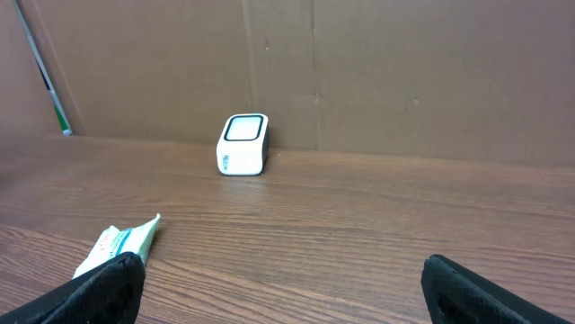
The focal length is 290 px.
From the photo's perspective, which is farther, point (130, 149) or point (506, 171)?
point (130, 149)

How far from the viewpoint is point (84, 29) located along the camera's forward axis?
762 mm

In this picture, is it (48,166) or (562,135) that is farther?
(48,166)

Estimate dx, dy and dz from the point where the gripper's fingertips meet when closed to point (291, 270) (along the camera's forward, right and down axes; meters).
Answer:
(0.246, 0.008, 0.093)

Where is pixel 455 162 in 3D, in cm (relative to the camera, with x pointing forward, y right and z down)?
(55.9, 32.8, 0.3)

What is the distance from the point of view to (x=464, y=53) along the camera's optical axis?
19.49 inches

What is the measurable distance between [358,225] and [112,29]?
754 mm

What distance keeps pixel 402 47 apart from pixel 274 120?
0.301 meters

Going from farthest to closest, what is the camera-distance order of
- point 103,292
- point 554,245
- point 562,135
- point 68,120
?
point 68,120, point 562,135, point 554,245, point 103,292

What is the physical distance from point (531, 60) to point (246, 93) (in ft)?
1.730

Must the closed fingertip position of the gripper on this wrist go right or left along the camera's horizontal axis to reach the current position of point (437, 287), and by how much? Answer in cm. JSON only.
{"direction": "right", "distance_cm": 4.5}

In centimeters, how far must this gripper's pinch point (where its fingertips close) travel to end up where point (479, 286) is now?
5.4

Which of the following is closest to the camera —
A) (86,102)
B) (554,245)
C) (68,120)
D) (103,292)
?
(103,292)

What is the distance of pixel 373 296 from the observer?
0.987 feet

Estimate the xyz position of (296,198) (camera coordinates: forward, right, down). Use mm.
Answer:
(486, 18, 62)

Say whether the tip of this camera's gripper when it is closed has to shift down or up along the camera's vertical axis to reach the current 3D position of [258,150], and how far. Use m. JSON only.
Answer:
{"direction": "up", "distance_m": 0.054}

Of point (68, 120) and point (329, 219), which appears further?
point (68, 120)

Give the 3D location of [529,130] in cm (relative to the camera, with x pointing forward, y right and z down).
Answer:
(50.9, 43.2, -5.4)

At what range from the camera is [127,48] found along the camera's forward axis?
73.7 cm

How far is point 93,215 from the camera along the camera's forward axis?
481mm

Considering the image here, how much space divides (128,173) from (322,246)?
1.539ft

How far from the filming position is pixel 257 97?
66.3 centimetres

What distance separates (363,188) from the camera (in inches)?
19.58

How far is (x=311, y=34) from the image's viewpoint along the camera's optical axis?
1.853ft

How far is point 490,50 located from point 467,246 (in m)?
0.336

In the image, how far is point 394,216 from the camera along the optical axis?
0.421m

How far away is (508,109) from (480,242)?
28.4cm
